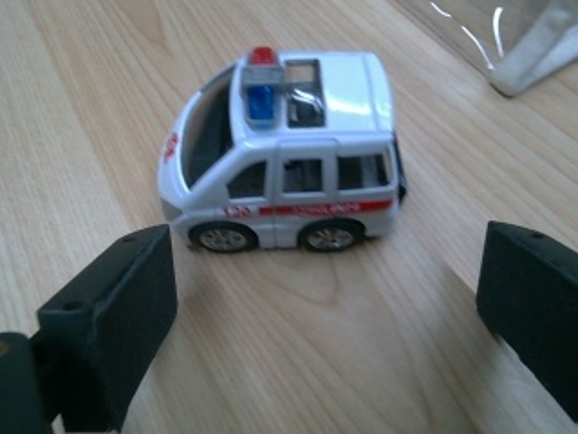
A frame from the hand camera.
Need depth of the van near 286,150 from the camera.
~3 inches

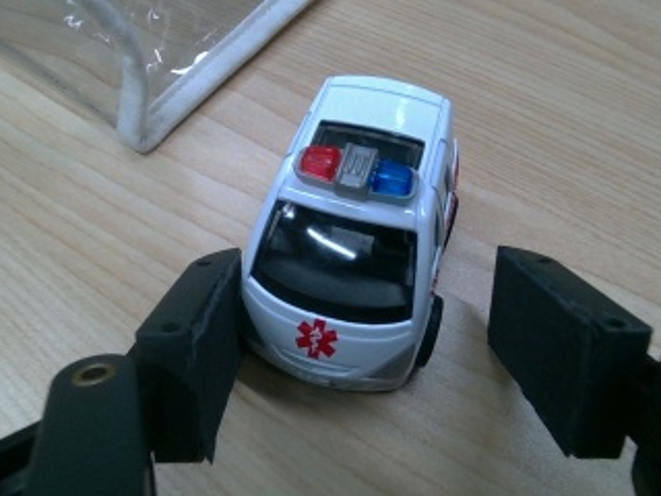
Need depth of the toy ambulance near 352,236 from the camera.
~3 inches

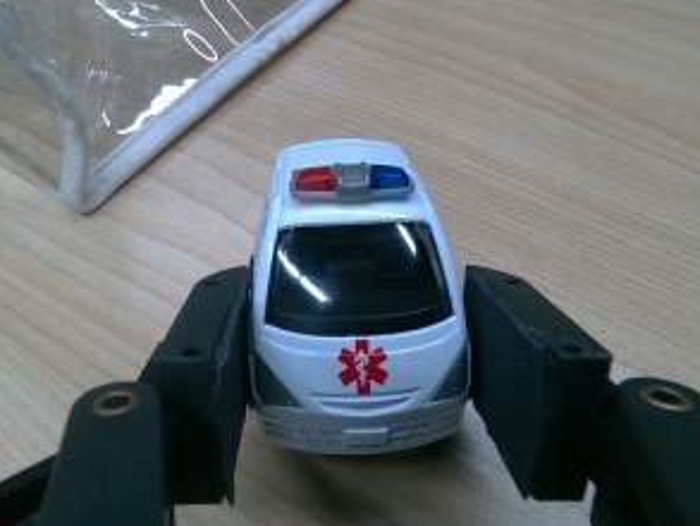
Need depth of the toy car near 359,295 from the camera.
~3 inches

